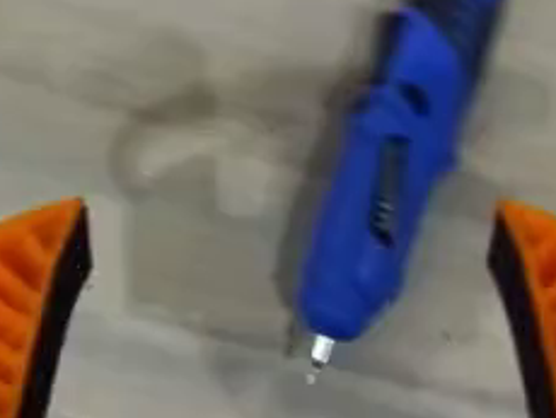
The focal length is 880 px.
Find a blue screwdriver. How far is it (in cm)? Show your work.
Position in the image: (433, 37)
Edges: (346, 129), (451, 167)
Span in the image = √((451 − 346)² + (167 − 129)²) = 112 px
True span ≈ 5.1 cm
Depth = focal length × true span / span in the image = 880 × 5.1 / 112 = 40.1 cm
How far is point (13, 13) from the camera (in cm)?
41.0
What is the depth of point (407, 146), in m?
0.389
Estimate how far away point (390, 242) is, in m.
0.388
